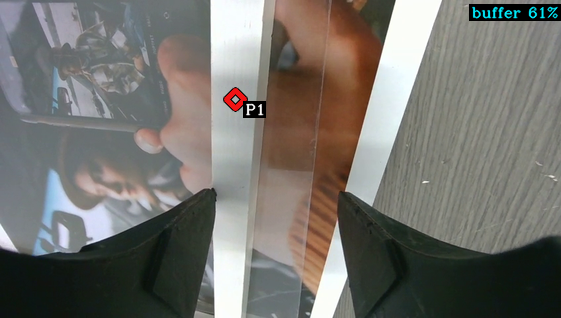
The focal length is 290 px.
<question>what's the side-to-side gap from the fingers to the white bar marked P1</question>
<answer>1.8 cm to the left</answer>
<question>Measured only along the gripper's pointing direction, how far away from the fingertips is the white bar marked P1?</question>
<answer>2.2 cm</answer>
